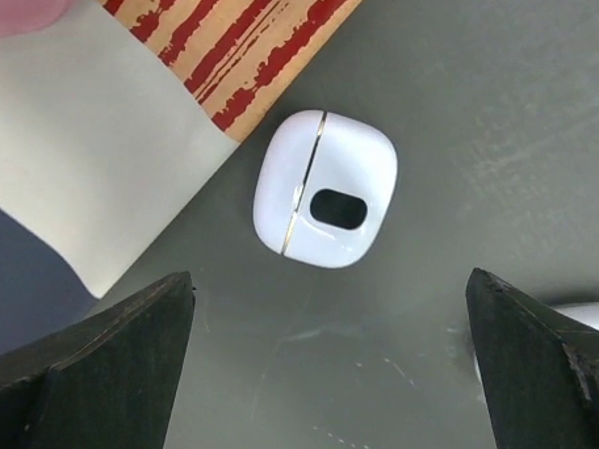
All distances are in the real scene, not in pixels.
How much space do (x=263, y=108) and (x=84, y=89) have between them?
0.07 meters

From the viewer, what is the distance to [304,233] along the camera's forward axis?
0.17 meters

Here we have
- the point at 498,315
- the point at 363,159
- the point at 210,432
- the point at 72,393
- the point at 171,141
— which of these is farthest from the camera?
the point at 210,432

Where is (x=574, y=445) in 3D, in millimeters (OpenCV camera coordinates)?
(45, 37, 82)

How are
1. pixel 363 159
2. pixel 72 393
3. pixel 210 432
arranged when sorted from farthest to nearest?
pixel 210 432
pixel 363 159
pixel 72 393

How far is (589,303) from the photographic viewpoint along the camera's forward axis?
194mm

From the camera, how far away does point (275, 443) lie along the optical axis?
24.8 centimetres

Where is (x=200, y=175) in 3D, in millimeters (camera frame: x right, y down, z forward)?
(-36, -18, 188)

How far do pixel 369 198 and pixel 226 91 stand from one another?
0.06 metres

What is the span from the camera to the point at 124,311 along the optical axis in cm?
11.5

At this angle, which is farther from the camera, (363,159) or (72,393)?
(363,159)

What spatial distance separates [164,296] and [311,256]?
0.206 ft

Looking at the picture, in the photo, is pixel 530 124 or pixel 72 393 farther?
pixel 530 124

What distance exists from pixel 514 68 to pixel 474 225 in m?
0.06

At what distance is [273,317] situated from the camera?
0.22 meters

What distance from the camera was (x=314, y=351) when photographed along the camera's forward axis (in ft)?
0.73

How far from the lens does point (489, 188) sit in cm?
18.5

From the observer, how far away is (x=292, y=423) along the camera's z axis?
0.794 ft

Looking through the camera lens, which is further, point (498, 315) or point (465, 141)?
point (465, 141)

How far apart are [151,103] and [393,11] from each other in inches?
3.48

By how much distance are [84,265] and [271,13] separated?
126 mm

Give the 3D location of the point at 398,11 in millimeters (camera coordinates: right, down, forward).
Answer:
(32, -69, 164)

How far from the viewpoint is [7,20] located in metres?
0.16
